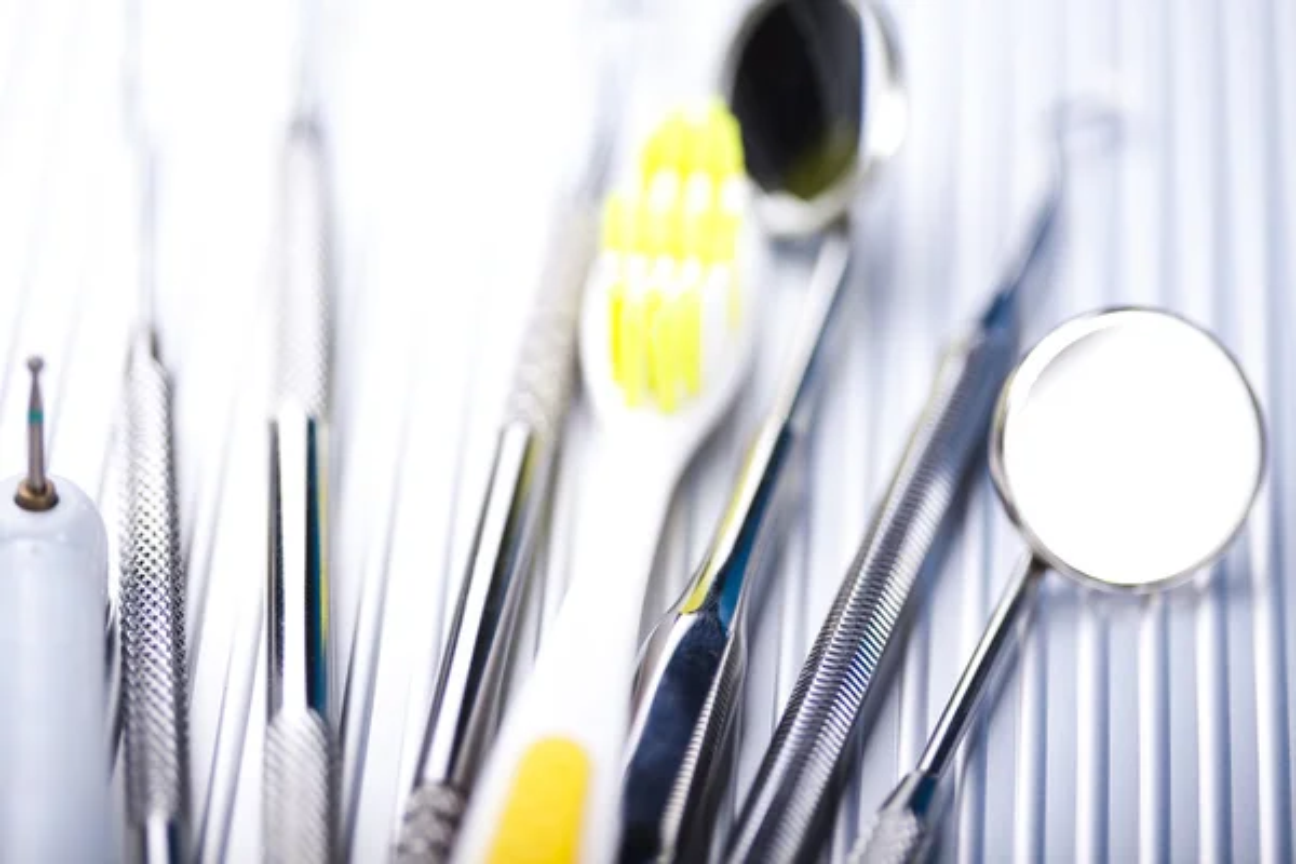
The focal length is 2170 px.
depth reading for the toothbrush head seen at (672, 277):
189 millimeters
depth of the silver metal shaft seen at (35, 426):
159 millimeters
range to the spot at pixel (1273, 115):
216 millimeters
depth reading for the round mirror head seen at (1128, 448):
179 millimeters
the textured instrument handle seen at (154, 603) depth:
171 millimeters
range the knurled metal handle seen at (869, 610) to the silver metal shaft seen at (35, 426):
66 millimeters
